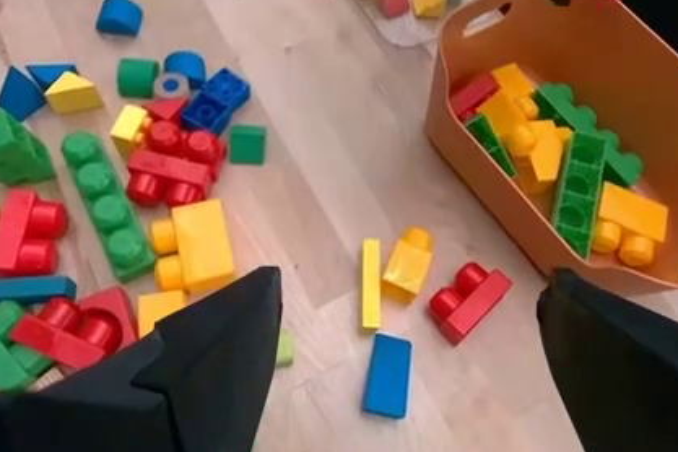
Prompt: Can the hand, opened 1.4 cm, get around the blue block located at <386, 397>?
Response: No.

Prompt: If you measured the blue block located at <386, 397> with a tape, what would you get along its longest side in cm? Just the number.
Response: 5.7

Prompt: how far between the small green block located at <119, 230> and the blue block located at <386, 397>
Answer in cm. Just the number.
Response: 23.5

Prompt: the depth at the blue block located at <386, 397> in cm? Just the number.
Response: 38.0

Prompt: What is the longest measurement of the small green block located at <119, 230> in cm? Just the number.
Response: 12.4

